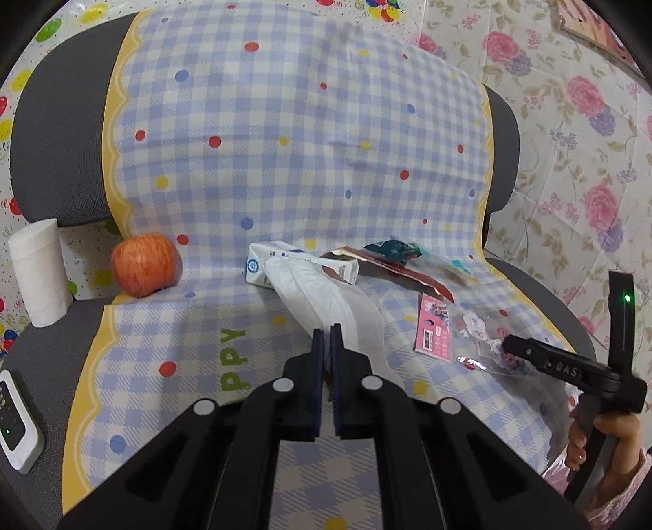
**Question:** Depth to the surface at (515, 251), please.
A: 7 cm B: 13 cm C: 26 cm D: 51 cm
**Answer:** D

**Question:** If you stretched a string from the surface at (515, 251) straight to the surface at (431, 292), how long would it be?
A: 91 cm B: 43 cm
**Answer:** B

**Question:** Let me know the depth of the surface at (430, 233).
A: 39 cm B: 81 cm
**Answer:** A

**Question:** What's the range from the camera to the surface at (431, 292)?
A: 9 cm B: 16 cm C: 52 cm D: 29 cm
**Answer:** D

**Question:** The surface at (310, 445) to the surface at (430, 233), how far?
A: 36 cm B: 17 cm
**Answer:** A

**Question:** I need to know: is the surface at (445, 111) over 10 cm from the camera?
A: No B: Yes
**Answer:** B

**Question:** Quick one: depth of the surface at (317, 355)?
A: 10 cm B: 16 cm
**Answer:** A

